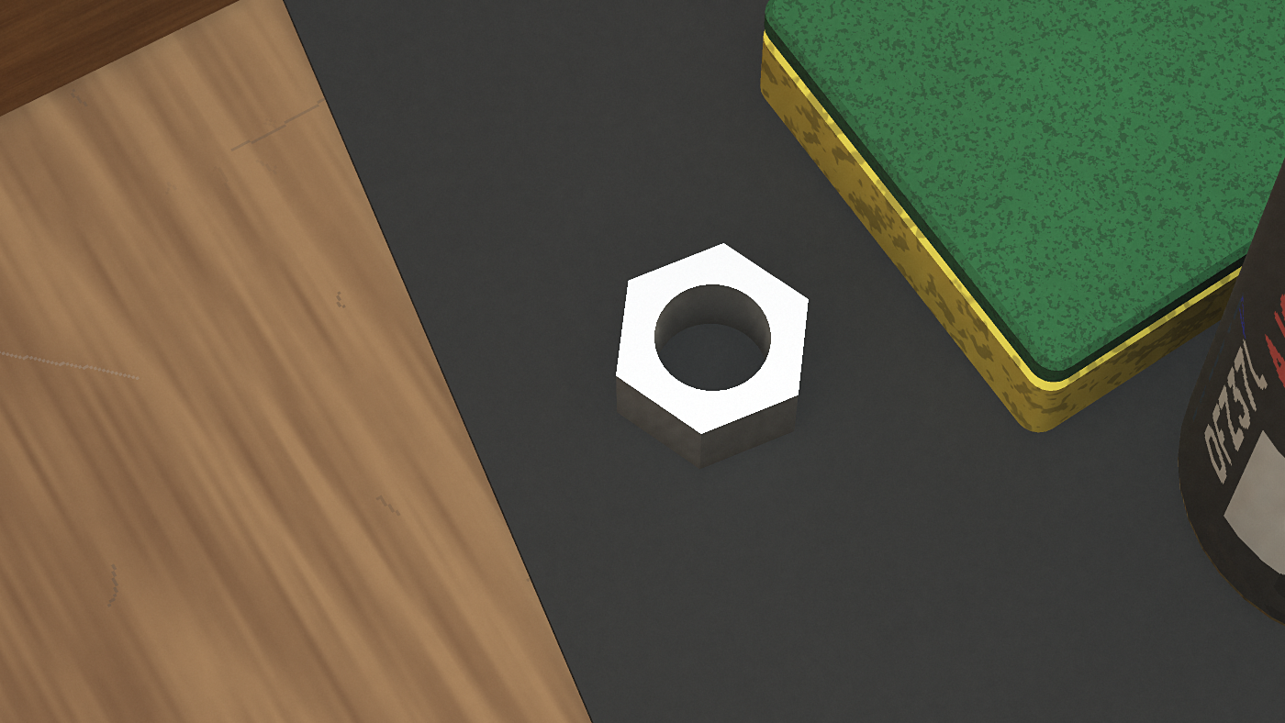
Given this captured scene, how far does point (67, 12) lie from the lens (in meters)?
0.47

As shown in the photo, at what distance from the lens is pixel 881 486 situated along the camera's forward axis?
1.513ft

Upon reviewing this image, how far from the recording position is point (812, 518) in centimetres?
45.9

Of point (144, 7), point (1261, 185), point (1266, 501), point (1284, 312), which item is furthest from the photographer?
point (144, 7)

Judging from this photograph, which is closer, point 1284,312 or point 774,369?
point 1284,312

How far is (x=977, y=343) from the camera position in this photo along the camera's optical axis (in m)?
0.46

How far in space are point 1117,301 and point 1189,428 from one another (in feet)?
0.07

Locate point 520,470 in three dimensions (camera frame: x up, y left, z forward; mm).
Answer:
(-16, 17, 462)

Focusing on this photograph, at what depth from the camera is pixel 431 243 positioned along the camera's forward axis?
477 millimetres

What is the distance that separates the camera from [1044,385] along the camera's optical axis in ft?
1.47

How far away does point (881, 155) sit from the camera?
454 millimetres

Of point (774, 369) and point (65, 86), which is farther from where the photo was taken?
point (65, 86)

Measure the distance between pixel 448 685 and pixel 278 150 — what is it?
0.09 meters

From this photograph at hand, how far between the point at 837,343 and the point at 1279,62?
0.07 m

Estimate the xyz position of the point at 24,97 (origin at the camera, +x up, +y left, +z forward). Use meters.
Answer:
(0.040, 0.093, 0.485)

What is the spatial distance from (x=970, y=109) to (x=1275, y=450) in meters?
0.07

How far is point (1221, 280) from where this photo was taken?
17.89 inches
